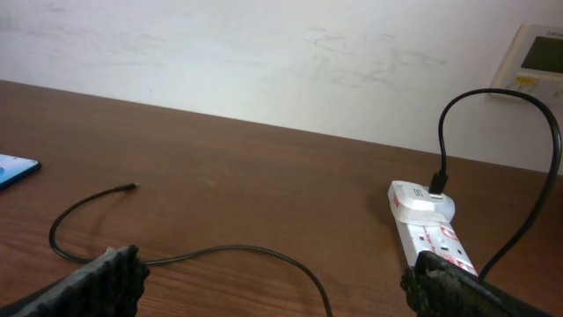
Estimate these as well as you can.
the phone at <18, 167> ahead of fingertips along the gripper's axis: 26.2 cm
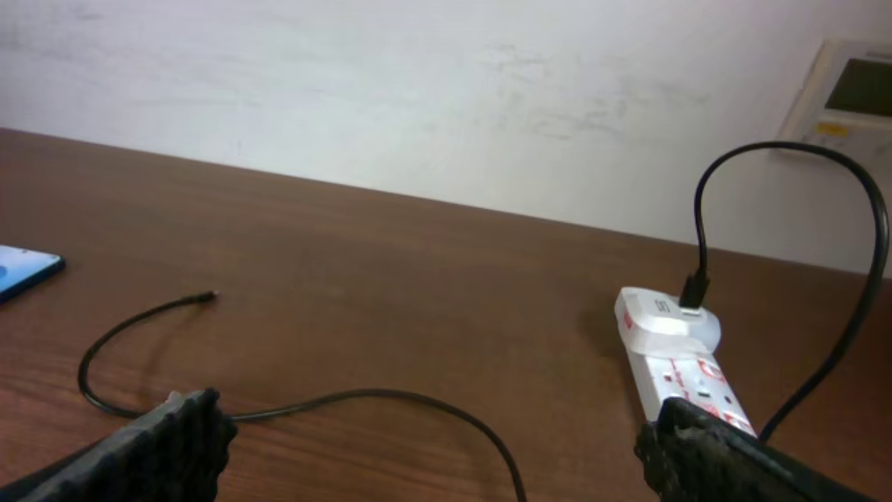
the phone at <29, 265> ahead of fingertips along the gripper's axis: 26.3 cm
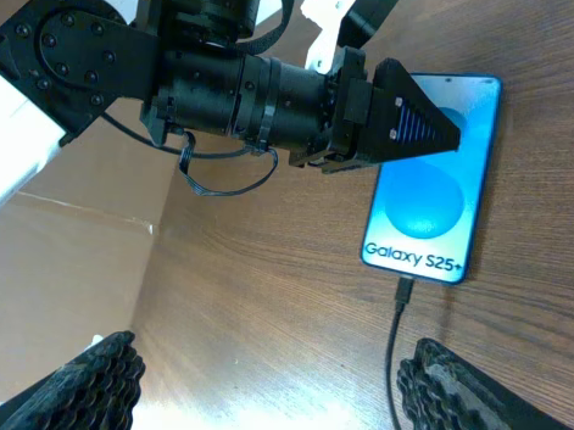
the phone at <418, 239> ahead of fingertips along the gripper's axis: 19.2 cm
